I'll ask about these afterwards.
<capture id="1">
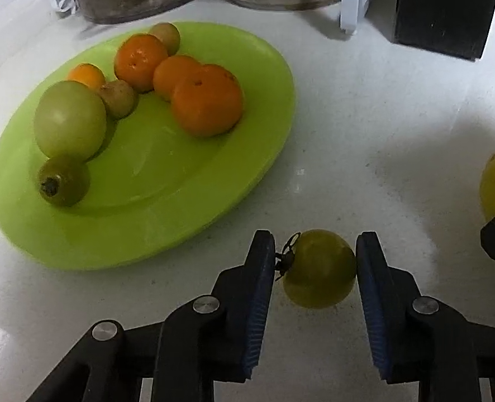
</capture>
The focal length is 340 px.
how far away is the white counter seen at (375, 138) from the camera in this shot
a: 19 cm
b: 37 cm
a: 19 cm

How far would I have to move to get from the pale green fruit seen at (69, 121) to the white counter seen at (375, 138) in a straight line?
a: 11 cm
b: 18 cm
b: 18 cm

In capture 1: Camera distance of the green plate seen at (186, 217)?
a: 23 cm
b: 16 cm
b: 16 cm

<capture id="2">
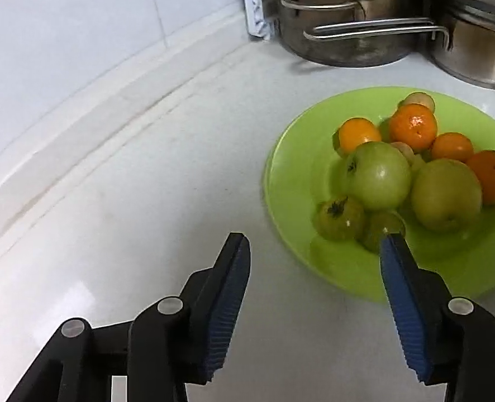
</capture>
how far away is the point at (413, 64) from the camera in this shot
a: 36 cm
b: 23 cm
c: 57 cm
a: 36 cm

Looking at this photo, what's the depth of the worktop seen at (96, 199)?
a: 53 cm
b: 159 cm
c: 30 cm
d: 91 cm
c: 30 cm

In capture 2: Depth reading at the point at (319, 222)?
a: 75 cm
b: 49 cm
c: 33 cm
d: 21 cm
d: 21 cm

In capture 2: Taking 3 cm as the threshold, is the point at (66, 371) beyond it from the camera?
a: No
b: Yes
b: Yes

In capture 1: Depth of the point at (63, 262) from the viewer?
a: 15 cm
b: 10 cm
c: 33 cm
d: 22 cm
a: 15 cm

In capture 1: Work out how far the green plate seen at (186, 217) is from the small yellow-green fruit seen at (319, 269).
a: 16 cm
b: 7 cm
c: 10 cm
b: 7 cm

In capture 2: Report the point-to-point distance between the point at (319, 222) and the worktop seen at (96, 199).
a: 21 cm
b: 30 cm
a: 21 cm

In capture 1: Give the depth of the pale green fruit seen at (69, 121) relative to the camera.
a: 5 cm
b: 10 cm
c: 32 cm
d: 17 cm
d: 17 cm

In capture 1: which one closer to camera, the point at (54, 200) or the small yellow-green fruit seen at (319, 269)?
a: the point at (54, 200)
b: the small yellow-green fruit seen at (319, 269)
b: the small yellow-green fruit seen at (319, 269)

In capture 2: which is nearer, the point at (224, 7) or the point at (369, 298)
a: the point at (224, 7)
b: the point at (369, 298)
b: the point at (369, 298)

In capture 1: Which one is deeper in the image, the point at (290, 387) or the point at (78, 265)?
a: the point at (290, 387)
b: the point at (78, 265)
b: the point at (78, 265)

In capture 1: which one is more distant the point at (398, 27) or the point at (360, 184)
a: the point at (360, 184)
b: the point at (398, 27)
b: the point at (398, 27)

